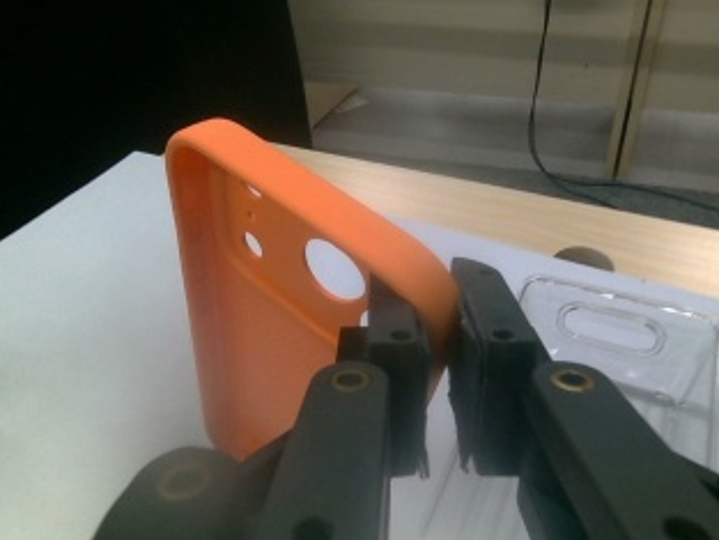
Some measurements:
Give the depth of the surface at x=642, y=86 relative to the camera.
Depth: 126.5 cm.

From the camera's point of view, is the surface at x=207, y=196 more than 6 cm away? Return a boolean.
true

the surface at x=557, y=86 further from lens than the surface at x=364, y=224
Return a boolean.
true

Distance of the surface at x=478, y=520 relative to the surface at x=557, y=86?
I get 137.4 cm.

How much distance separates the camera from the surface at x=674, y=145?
Around 144.1 cm.

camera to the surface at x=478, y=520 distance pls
The surface at x=478, y=520 sits about 26.1 cm away.

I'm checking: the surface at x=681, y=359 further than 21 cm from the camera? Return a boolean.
true

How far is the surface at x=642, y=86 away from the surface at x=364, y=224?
It's about 146.6 cm.

